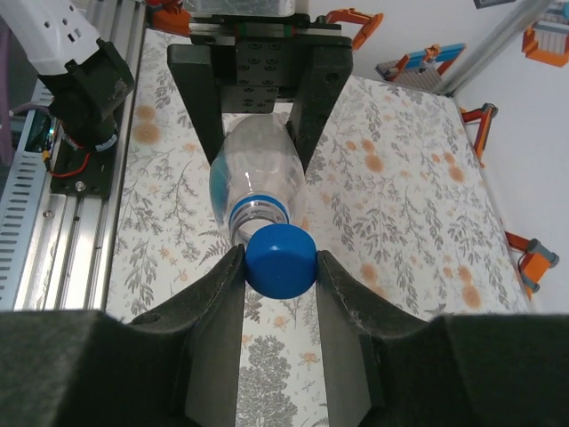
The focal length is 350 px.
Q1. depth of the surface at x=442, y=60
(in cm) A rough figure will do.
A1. Its depth is about 84 cm.

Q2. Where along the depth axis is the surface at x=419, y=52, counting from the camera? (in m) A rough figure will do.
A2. Estimated at 0.81 m.

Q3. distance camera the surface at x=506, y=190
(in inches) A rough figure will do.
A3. Maybe 29 in.

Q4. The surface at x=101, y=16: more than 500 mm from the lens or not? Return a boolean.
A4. True

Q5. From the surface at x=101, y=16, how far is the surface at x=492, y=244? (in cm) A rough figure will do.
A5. About 84 cm, straight-line.

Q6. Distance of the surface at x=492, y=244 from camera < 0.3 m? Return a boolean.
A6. False

